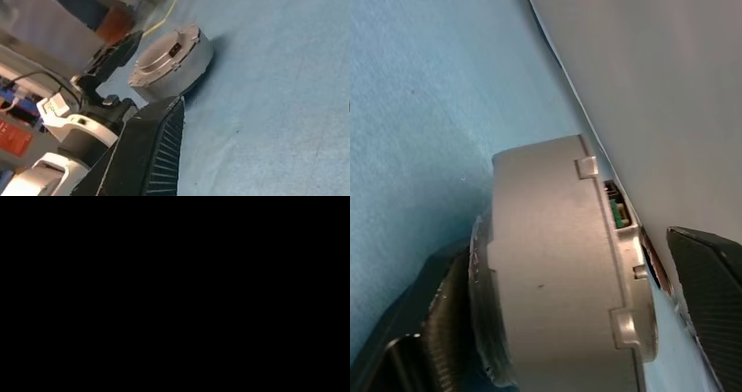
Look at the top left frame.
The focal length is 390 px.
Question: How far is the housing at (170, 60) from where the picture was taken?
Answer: 42 cm

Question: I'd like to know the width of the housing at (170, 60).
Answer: 10 cm

